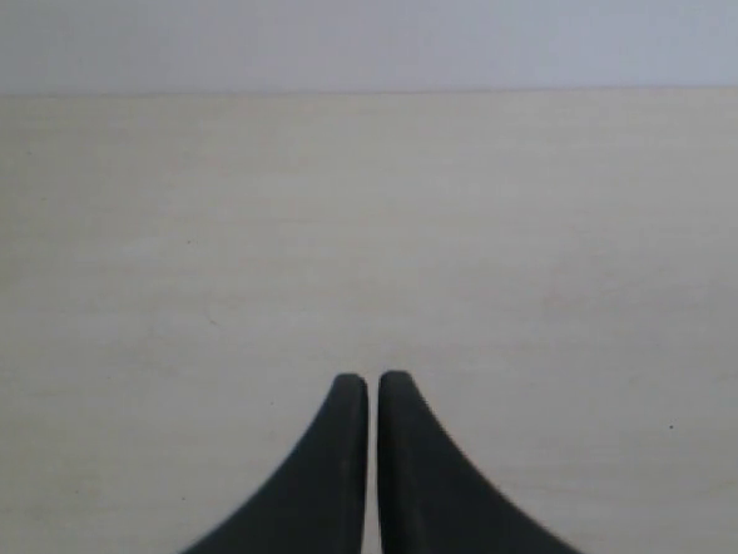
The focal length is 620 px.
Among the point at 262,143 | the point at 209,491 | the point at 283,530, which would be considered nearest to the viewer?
the point at 283,530

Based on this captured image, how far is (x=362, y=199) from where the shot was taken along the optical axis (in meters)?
0.483

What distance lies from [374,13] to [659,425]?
1.524ft

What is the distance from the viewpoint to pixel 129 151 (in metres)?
0.555

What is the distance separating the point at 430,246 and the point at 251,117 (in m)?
0.270

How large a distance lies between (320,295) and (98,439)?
148 millimetres

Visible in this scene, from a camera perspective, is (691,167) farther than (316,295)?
Yes

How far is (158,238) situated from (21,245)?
9.4 cm

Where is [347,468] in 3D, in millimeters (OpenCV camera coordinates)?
(-3, 25, 83)

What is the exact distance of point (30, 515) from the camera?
0.283m

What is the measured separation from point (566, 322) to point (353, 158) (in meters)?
0.248

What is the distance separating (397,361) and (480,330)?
56 millimetres

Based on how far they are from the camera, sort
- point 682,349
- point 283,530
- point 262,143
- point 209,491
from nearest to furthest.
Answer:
point 283,530, point 209,491, point 682,349, point 262,143

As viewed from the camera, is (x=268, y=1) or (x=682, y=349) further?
(x=268, y=1)

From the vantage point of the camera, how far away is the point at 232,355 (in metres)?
0.357

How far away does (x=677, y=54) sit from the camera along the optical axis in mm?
622

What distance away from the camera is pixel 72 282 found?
0.413 m

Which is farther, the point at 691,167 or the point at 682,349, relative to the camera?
the point at 691,167

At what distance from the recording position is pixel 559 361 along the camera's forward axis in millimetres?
346

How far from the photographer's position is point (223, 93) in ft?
2.151

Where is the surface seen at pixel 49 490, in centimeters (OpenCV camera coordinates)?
(-14.7, 9.8, 29.2)

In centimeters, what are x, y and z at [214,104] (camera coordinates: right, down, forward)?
(-15.8, -17.7, 63.3)

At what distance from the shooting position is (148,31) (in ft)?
2.039
